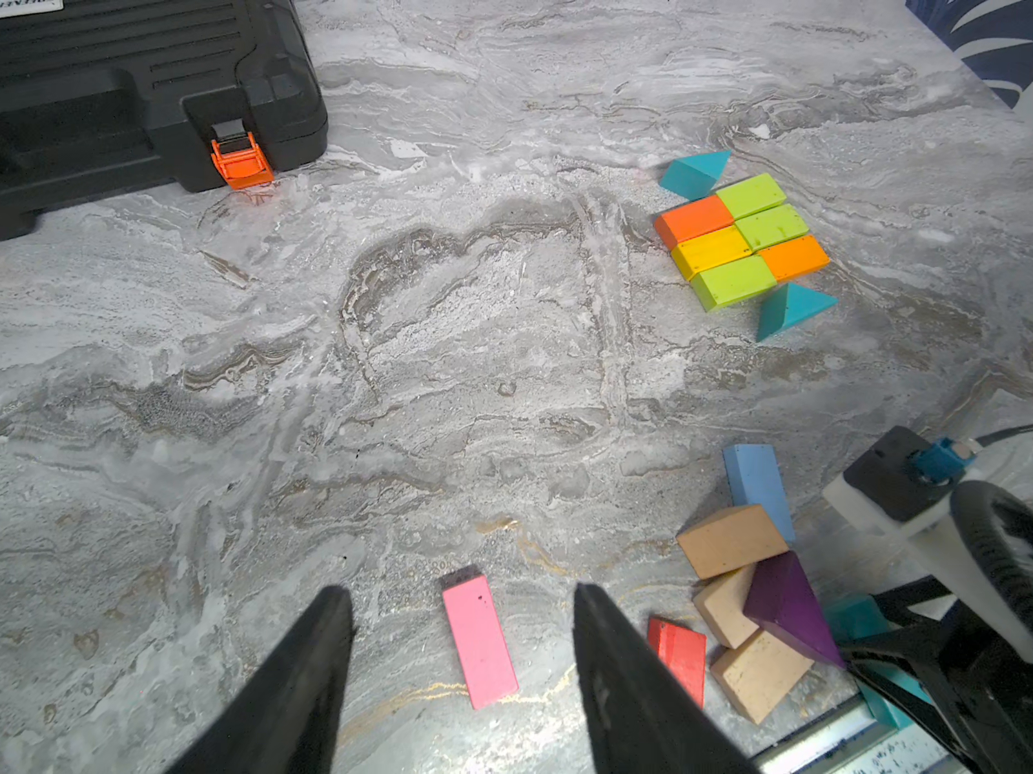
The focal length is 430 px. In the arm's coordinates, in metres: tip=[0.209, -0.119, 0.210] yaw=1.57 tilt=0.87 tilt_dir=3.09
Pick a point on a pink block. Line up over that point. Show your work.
Pink block: at (467, 600)
Spot straight below the gripper: (445, 578)
Gap right in the image ≈ 0.013 m
Gap up in the image ≈ -0.011 m
Image right, in the arm's axes = (cos(yaw), sin(yaw)) = (cos(1.57), sin(1.57)) = (0.001, 1.000)
Image up, in the arm's axes = (-sin(yaw), cos(yaw)) = (-1.000, 0.001)
Move = gap right × image right + gap up × image up = 0.013 × (0.001, 1.000) + (-0.011) × (-1.000, 0.001) = (0.011, 0.013) m
Target = tip + move = (0.209, -0.119) + (0.011, 0.013) = (0.220, -0.106) m
Length of the move = √(0.011² + 0.013²) = 0.017 m
Lined up already (within 0.02 m)? 0.017 < 0.02, so yes
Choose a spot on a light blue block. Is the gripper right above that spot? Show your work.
Light blue block: at (751, 463)
Spot straight below the gripper: (445, 578)
Gap right in the image ≈ 0.212 m
Gap up in the image ≈ 0.068 m
Image right, in the arm's axes = (cos(yaw), sin(yaw)) = (cos(1.57), sin(1.57)) = (0.001, 1.000)
Image up, in the arm's axes = (-sin(yaw), cos(yaw)) = (-1.000, 0.001)
Move = gap right × image right + gap up × image up = 0.212 × (0.001, 1.000) + 0.068 × (-1.000, 0.001) = (-0.068, 0.212) m
Target = tip + move = (0.209, -0.119) + (-0.068, 0.212) = (0.141, 0.093) m
Length of the move = √((-0.068)² + 0.212²) = 0.223 m
Lined up (within 0.02 m)? 0.223 ≥ 0.02, so no
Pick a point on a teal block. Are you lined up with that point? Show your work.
Teal block: at (794, 302)
Spot straight below the gripper: (445, 578)
Gap right in the image ≈ 0.265 m
Gap up in the image ≈ 0.181 m
Image right, in the arm's axes = (cos(yaw), sin(yaw)) = (cos(1.57), sin(1.57)) = (0.001, 1.000)
Image up, in the arm's axes = (-sin(yaw), cos(yaw)) = (-1.000, 0.001)
Move = gap right × image right + gap up × image up = 0.265 × (0.001, 1.000) + 0.181 × (-1.000, 0.001) = (-0.181, 0.265) m
Target = tip + move = (0.209, -0.119) + (-0.181, 0.265) = (0.028, 0.146) m
Length of the move = √((-0.181)² + 0.265²) = 0.321 m
Lined up (within 0.02 m)? 0.321 ≥ 0.02, so no
